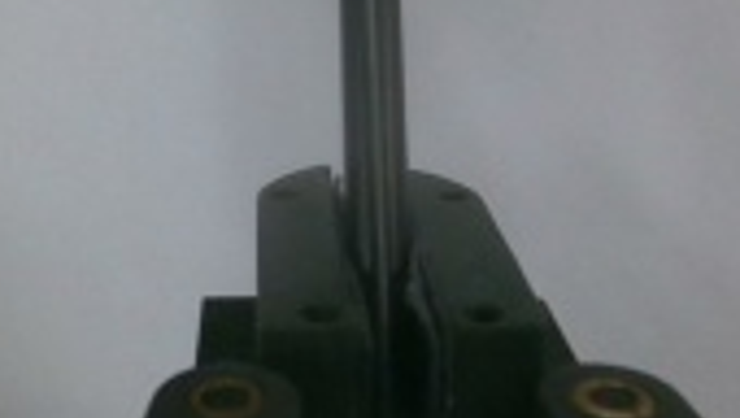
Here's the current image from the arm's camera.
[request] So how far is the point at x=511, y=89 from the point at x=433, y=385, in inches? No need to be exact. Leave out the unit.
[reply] 3
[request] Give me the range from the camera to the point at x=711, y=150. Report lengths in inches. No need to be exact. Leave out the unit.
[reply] 6
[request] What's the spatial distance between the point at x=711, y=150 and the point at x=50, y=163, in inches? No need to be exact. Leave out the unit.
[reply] 4
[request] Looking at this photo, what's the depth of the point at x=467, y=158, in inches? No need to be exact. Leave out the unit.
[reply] 6
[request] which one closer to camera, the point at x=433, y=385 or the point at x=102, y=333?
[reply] point at x=433, y=385
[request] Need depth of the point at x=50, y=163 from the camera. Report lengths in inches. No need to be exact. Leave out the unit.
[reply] 6
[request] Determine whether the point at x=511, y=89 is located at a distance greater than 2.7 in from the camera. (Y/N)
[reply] Y
